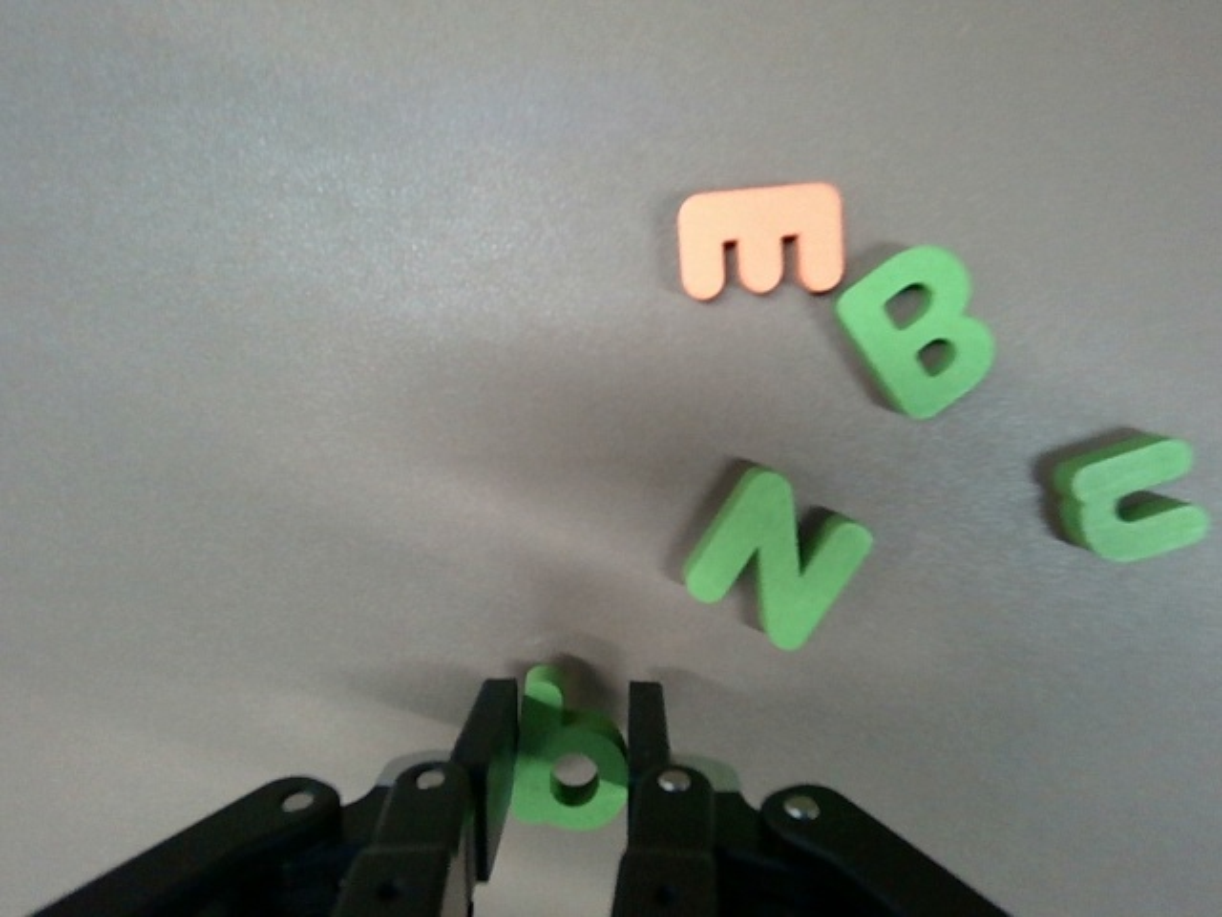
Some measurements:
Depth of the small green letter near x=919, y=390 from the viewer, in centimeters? 15.0 centimeters or so.
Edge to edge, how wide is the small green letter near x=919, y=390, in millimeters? 23 millimeters, roughly.
